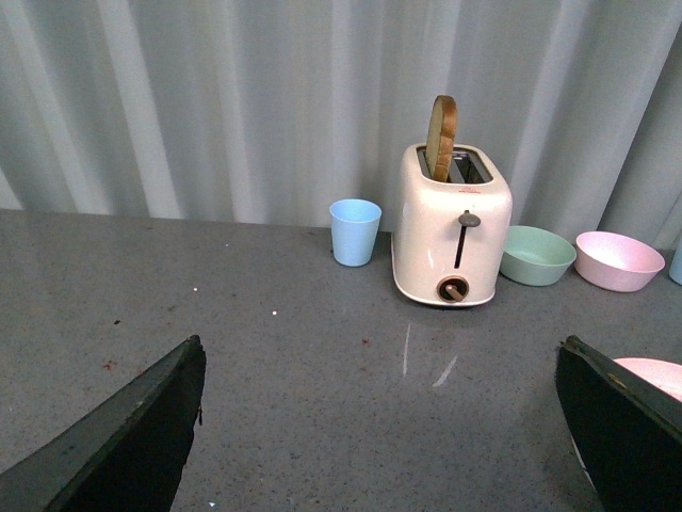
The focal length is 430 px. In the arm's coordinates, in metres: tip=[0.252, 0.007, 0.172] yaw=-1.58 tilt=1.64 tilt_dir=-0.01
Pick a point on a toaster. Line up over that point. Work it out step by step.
Toaster: at (449, 239)
Spot straight below the gripper: below the image
Error right in the image ≈ 0.124 m
Error up in the image ≈ 0.388 m
Image right, in the arm's axes = (cos(yaw), sin(yaw)) = (cos(-1.58), sin(-1.58)) = (-0.009, -1.000)
Image up, in the arm's axes = (-sin(yaw), cos(yaw)) = (1.000, -0.009)
Move = error right × image right + error up × image up = 0.124 × (-0.009, -1.000) + 0.388 × (1.000, -0.009) = (0.387, -0.127) m
Target = tip + move = (0.252, 0.007) + (0.387, -0.127) = (0.639, -0.120) m
Distance to move = √(0.387² + (-0.127)²) = 0.407 m
Lined up before moving (within 0.02 m)? 0.407 ≥ 0.02, so no
